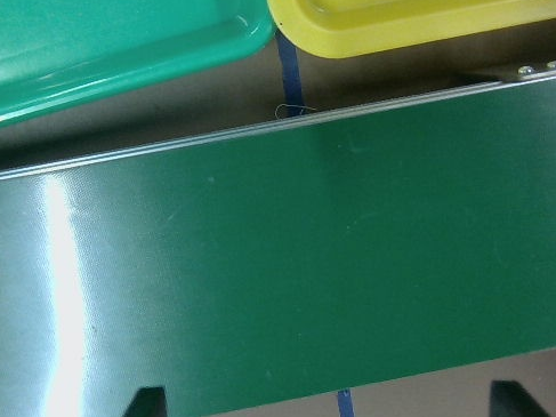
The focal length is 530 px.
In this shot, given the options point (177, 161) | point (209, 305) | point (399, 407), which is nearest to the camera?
point (177, 161)

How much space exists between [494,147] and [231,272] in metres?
0.145

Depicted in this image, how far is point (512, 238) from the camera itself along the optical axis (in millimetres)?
272

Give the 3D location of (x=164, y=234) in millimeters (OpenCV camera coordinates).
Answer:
(-56, 13, 261)

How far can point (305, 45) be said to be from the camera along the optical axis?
0.274 m

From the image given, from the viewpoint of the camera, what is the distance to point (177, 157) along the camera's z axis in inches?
9.82

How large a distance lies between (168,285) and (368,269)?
0.336 feet

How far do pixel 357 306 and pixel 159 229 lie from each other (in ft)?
0.362

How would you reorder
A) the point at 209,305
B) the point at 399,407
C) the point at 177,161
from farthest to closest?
the point at 399,407 → the point at 209,305 → the point at 177,161

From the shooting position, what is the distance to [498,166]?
260 millimetres

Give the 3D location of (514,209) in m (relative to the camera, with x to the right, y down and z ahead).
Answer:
(0.121, 0.001, 0.267)

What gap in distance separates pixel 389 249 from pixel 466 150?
0.204 ft

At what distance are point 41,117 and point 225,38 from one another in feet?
0.388

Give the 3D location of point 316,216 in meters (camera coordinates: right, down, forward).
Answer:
(0.019, 0.004, 0.262)

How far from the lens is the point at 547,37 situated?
1.016 feet

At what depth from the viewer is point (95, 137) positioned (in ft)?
1.028

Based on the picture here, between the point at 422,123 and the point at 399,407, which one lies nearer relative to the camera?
the point at 422,123

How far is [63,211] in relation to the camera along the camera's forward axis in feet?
0.836

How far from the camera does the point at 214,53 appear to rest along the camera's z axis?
27.8 centimetres

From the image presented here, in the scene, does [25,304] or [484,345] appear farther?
[484,345]

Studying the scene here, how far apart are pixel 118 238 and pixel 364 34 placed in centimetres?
16.3

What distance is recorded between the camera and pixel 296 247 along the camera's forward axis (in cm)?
26.7

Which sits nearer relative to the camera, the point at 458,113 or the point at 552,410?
the point at 458,113
